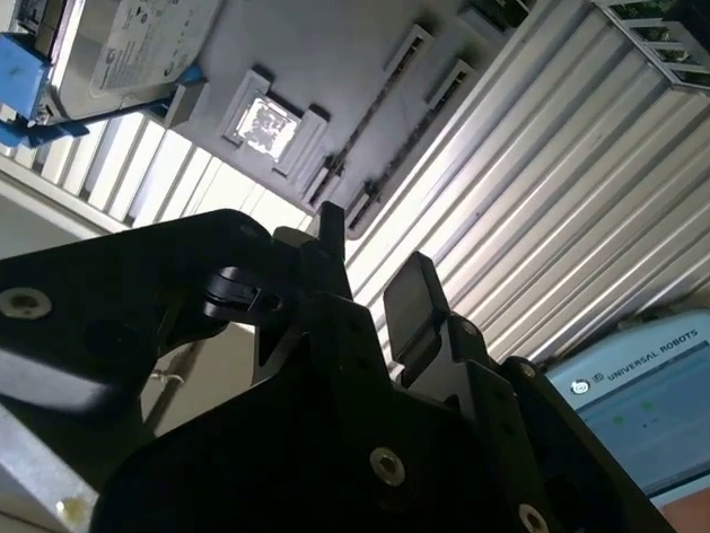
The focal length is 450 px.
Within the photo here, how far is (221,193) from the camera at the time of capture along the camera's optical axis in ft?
1.197

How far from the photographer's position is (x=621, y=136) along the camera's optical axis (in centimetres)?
32.8

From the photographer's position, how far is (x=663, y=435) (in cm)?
42.7

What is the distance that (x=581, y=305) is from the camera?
398 millimetres

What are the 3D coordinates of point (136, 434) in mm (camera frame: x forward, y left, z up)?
(67, 33, -25)

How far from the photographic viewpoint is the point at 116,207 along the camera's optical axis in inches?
14.77

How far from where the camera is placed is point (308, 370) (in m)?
0.083

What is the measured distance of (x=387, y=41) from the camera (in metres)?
0.298

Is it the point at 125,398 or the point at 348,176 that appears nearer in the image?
the point at 125,398

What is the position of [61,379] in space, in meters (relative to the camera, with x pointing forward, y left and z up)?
(0.061, 0.040, -0.016)

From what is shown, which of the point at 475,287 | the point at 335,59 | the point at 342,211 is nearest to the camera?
the point at 342,211

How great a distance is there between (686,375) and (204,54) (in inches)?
18.64

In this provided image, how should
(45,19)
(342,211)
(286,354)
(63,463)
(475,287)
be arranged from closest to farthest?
(63,463)
(286,354)
(342,211)
(45,19)
(475,287)

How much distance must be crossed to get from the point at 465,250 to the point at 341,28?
196mm

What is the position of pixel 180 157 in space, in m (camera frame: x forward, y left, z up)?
(0.352, 0.139, 0.087)

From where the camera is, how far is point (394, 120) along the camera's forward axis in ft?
1.056

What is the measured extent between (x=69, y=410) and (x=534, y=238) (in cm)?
36.4

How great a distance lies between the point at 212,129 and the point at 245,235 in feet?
0.850

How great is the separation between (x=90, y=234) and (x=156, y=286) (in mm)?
366

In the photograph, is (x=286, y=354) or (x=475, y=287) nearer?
(x=286, y=354)

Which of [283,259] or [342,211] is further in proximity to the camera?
[342,211]

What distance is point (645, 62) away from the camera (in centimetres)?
30.4

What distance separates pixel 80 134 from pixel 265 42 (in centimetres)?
14.2
